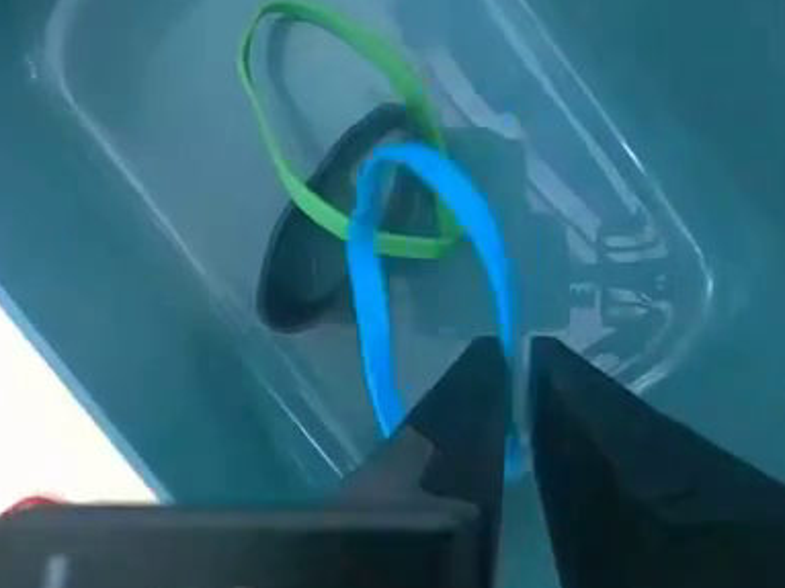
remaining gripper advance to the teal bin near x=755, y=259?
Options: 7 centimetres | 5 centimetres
5 centimetres
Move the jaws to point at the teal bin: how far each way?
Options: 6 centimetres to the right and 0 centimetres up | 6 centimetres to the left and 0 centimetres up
6 centimetres to the right and 0 centimetres up
